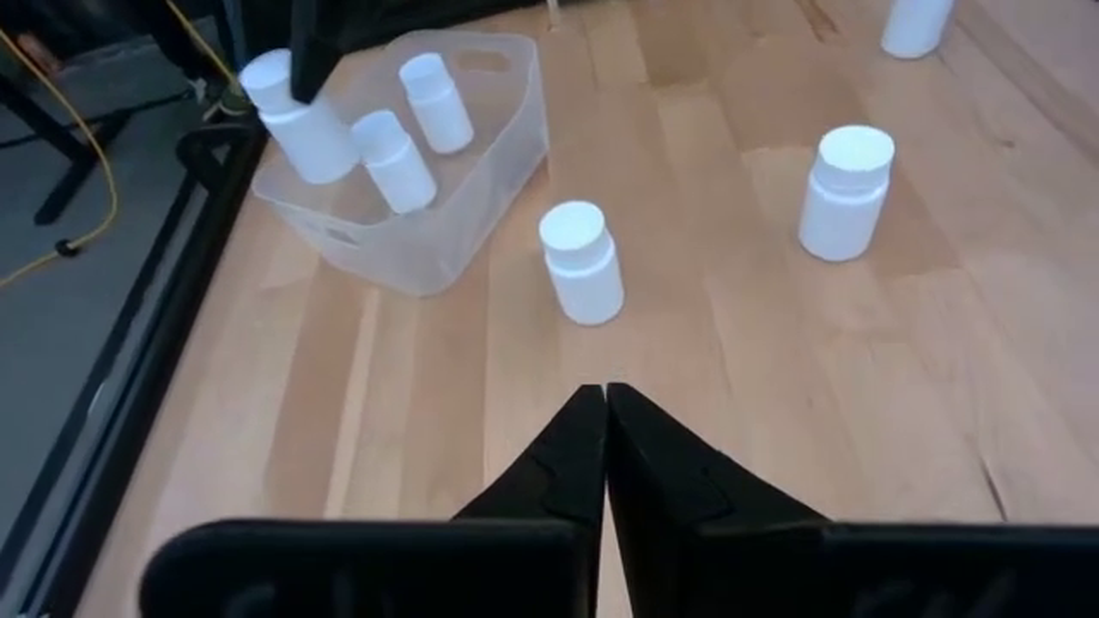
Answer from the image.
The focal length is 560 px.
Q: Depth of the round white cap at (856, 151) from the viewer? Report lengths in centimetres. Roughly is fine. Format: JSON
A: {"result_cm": 28}
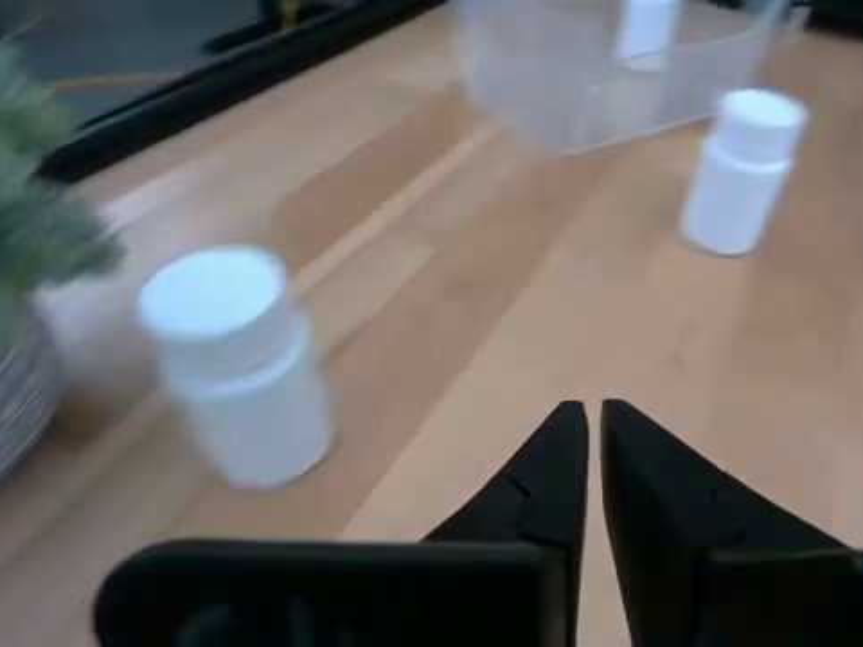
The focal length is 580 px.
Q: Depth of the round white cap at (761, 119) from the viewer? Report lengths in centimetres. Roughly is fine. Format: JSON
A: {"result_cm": 25}
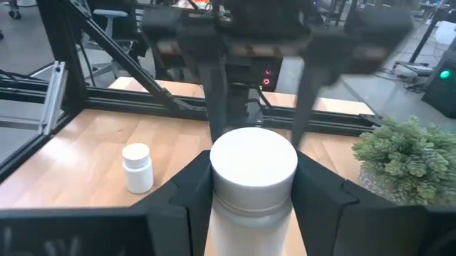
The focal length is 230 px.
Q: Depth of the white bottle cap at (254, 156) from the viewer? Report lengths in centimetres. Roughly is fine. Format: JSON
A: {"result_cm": 9}
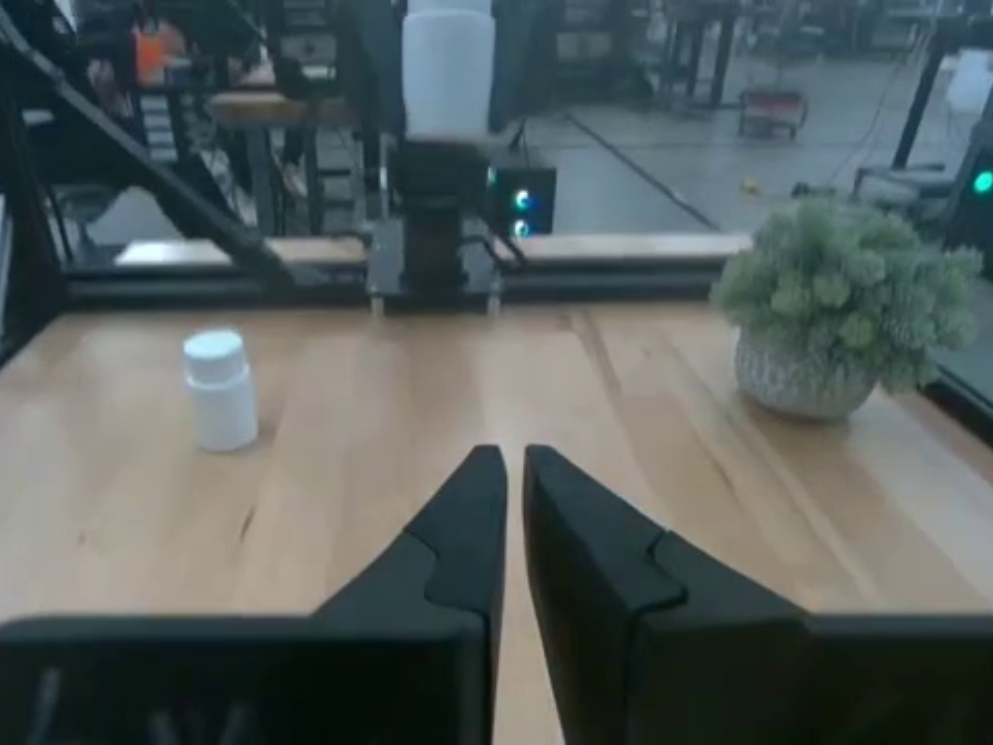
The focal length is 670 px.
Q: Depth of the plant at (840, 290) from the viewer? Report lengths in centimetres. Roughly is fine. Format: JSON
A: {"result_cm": 40}
